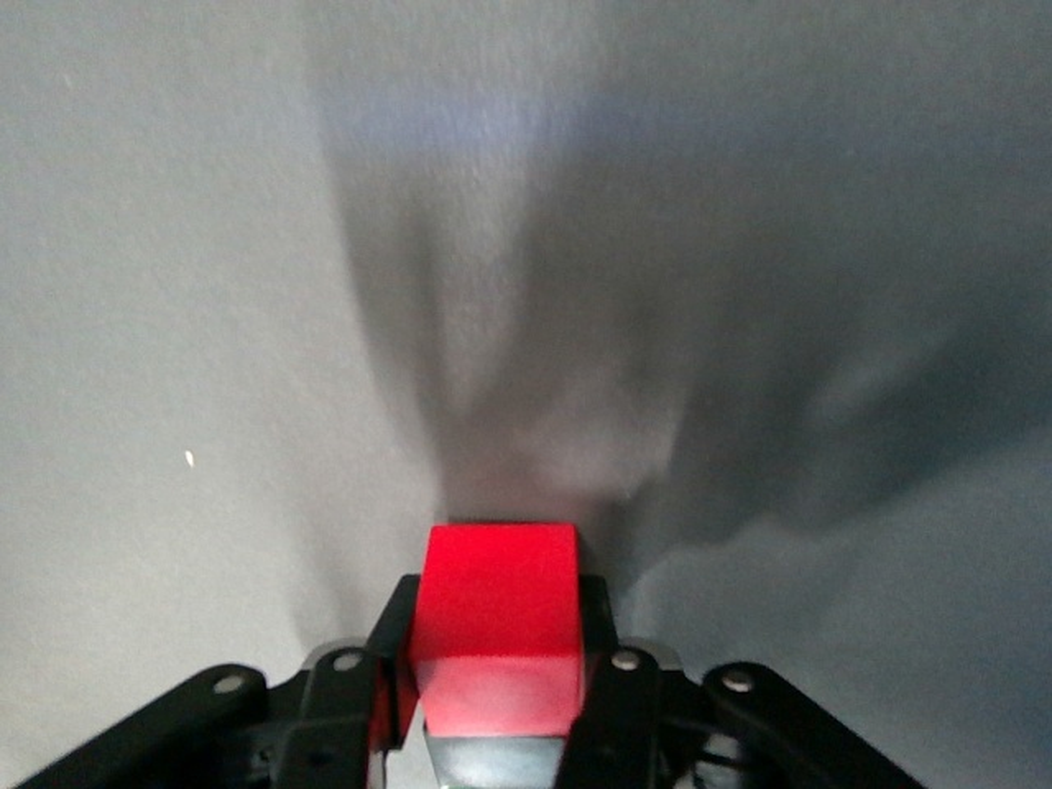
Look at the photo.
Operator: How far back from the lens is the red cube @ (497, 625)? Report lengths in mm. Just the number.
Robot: 133
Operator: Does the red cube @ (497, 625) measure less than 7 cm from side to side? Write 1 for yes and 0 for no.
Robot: 1
